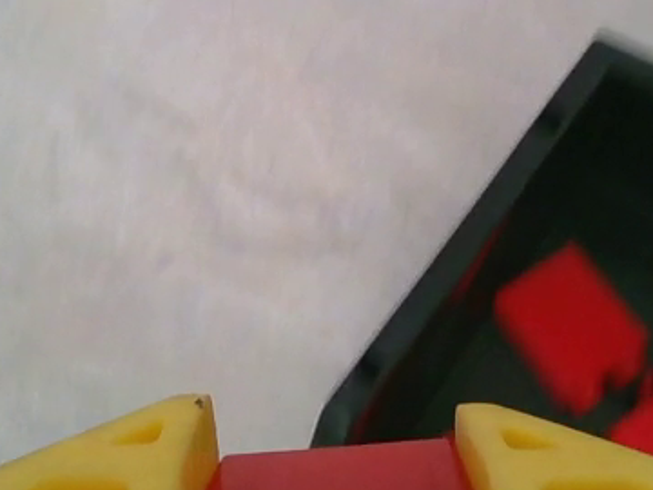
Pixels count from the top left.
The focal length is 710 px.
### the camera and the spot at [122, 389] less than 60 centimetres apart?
Yes.

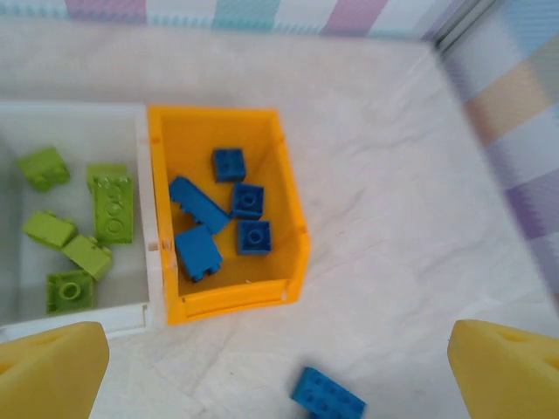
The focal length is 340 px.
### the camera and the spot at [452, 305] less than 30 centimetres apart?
No.

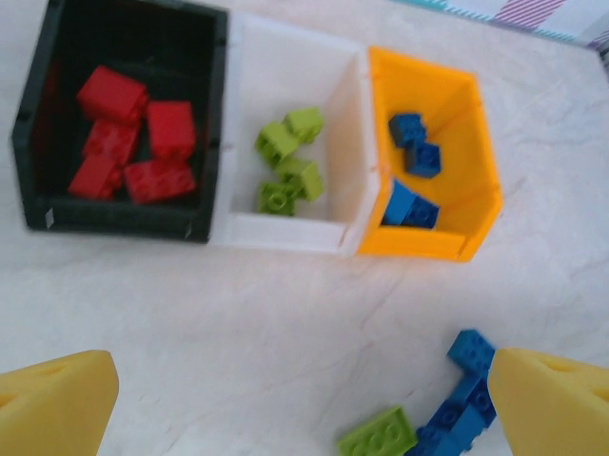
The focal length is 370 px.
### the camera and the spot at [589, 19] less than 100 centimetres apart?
Yes.

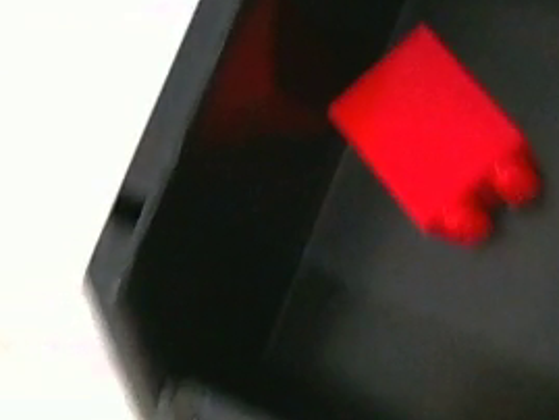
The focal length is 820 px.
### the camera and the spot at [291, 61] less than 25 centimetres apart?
Yes.

